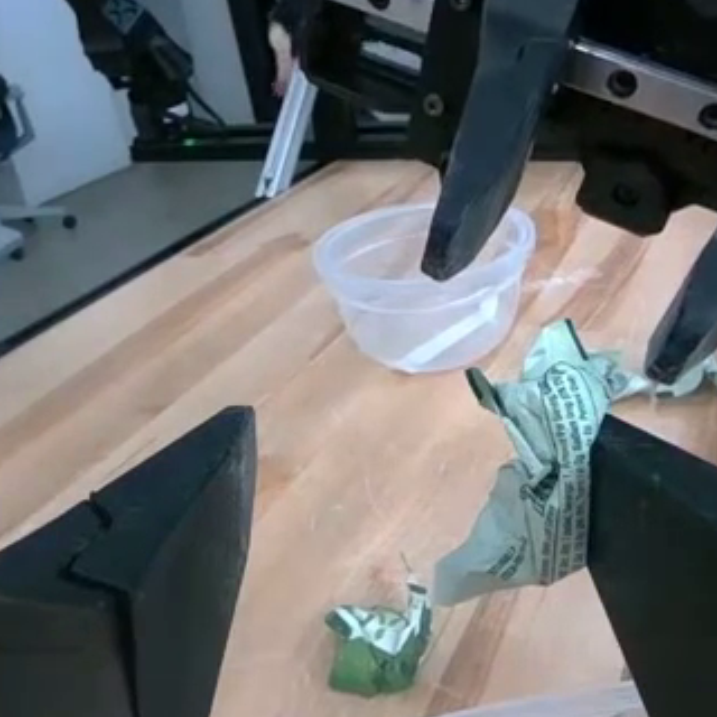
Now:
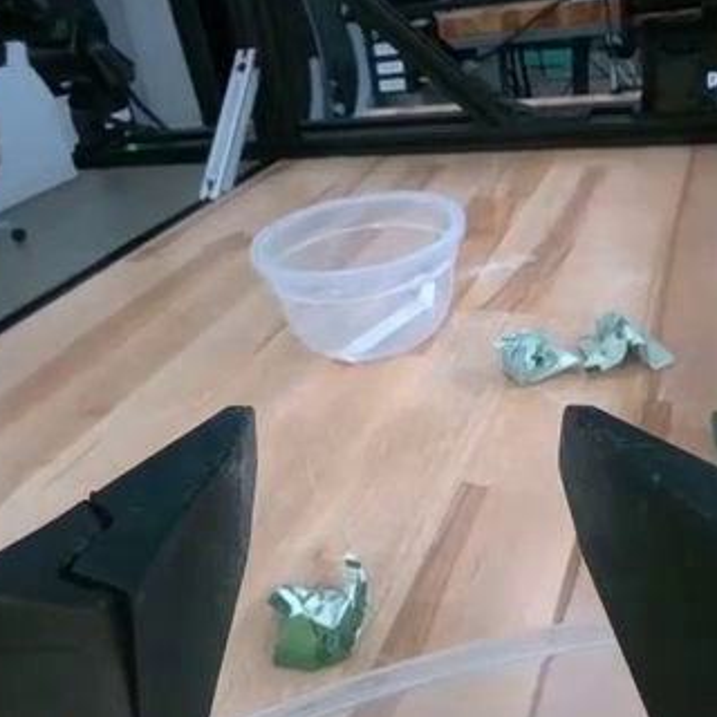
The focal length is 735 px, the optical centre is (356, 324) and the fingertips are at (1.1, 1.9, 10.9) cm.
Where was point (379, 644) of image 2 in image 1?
[440, 672]
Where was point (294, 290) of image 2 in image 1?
[354, 295]
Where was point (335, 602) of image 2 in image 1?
[396, 627]
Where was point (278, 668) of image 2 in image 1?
[334, 692]
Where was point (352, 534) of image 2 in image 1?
[412, 554]
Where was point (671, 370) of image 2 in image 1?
out of view
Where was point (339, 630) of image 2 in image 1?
[400, 657]
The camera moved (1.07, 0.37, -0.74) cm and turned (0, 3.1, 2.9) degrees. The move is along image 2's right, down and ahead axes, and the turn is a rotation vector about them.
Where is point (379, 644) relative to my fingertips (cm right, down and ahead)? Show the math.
Same point in image 1: (440, 672)
Lens distortion: small
Without the rotation = (440, 672) rotated by (0, -3.1, -2.9) degrees = (417, 666)
Parallax in x = 417 − 379 = 38 px
Pixels from centre = 417 − 356 = 61 px
Depth = (focal length × move right − pixels from centre × move ahead) / parallax = (735 × 1.07 − 61 × (-0.74)) / 38 = (786.45 − (-45.14)) / 38 = 831.59 / 38 = 21.9 cm
Right of the camera = (x − centre x) × depth / focal length = (379 − 356) × 21.9 / 735 = 0.7 cm
Down from the camera = (y − centre y) × depth / focal length = (644 − 324) × 21.9 / 735 = 9.5 cm
From the fingertips = (right, down, depth) − fingertips = (0.7, 9.5, 21.9) − (1.1, 1.9, 10.9) = (-0.4, 7.6, 11.0) cm
Between the fingers? no
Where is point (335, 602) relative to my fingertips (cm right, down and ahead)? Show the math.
Same point in image 1: (396, 627)
Lens distortion: small
Without the rotation = (396, 627) rotated by (0, -3.1, -2.9) degrees = (371, 625)
Parallax in x = 371 − 335 = 36 px
Pixels from centre = 371 − 356 = 15 px
Depth = (focal length × move right − pixels from centre × move ahead) / parallax = (735 × 1.07 − 15 × (-0.74)) / 36 = (786.45 − (-11.1)) / 36 = 797.55 / 36 = 22.2 cm
Right of the camera = (x − centre x) × depth / focal length = (335 − 356) × 22.2 / 735 = -0.6 cm
Down from the camera = (y − centre y) × depth / focal length = (602 − 324) × 22.2 / 735 = 8.4 cm
From the fingertips = (right, down, depth) − fingertips = (-0.6, 8.4, 22.2) − (1.1, 1.9, 10.9) = (-1.7, 6.5, 11.3) cm
Between the fingers? no
